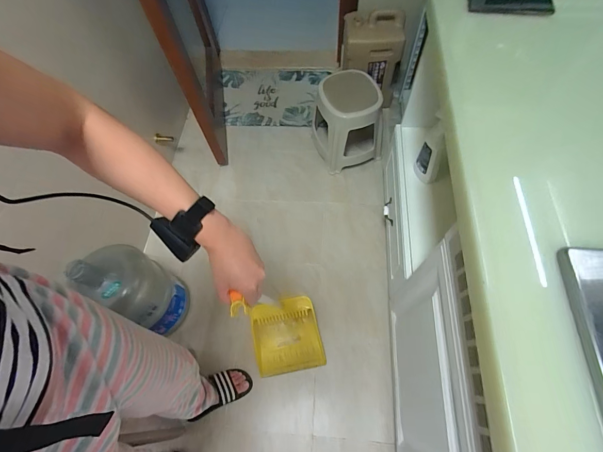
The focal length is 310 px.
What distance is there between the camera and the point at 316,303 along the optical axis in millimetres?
1244

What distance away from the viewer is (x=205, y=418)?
104.6 centimetres

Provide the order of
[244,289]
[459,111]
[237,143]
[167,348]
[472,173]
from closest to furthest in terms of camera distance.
[244,289], [167,348], [459,111], [472,173], [237,143]

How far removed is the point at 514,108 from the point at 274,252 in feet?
3.483

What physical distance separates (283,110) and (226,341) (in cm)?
123.0

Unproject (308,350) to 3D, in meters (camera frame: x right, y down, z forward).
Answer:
(0.024, 0.457, 1.121)

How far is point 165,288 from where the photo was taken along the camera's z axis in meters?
1.010

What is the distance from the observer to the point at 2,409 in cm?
29.3

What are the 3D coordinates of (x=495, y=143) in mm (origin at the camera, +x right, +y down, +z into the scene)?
(803, -343, 1273)

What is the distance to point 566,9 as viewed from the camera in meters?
0.804

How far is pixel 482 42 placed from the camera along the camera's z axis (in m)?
0.958

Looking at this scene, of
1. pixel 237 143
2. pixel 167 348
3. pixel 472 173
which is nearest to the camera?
pixel 167 348

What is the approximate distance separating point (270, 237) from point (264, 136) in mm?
609

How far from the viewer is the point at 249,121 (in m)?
1.696

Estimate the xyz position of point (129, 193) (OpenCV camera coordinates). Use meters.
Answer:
(-0.217, -0.041, 0.385)

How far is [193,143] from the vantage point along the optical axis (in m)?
1.579

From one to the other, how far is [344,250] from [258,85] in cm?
113.6

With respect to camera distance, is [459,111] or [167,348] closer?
[167,348]

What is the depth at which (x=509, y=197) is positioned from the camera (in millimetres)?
1394

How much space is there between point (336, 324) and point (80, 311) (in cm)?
92.7

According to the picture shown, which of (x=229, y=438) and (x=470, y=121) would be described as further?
(x=470, y=121)

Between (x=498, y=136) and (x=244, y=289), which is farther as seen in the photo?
(x=498, y=136)

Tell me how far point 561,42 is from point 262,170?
3.841 ft
